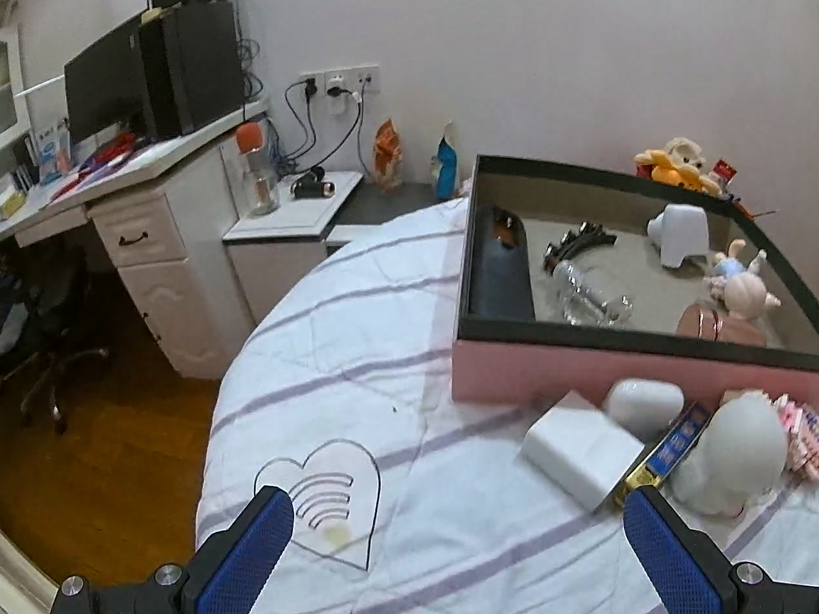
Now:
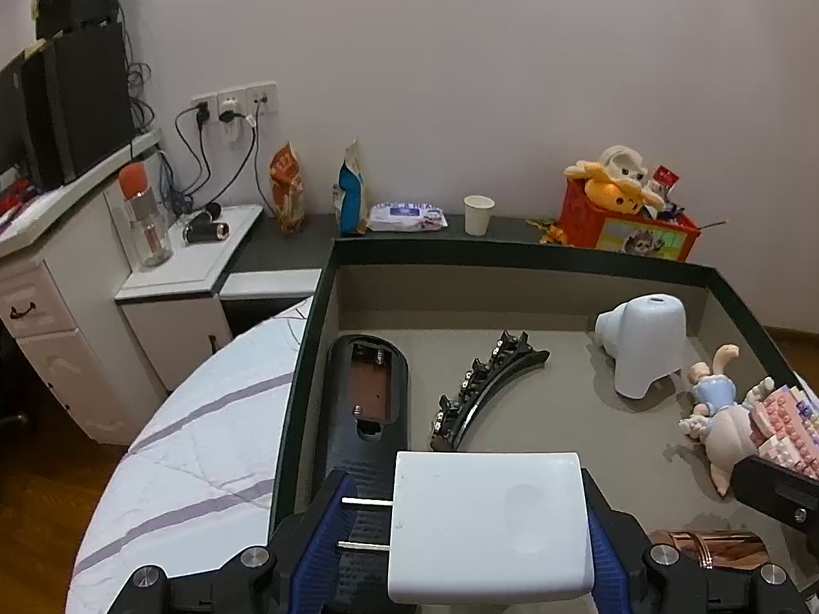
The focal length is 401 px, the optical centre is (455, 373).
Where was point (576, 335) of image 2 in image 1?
[636, 236]
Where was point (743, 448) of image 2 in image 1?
[748, 295]
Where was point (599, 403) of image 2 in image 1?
[649, 269]
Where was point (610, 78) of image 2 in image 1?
[674, 78]
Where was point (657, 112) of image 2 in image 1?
[716, 111]
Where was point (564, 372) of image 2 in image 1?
[626, 251]
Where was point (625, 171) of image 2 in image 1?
[686, 160]
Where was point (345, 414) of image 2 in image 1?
[491, 241]
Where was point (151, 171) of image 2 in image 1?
[264, 132]
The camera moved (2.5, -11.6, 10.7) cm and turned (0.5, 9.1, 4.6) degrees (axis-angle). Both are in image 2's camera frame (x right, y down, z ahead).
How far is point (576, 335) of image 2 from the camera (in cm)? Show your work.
Same point in image 1: (636, 236)
Lens distortion: too large to triangulate
Depth ≈ 26.5 cm
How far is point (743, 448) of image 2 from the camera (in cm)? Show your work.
Same point in image 1: (748, 295)
Lens distortion: too large to triangulate
Depth ≈ 16.9 cm
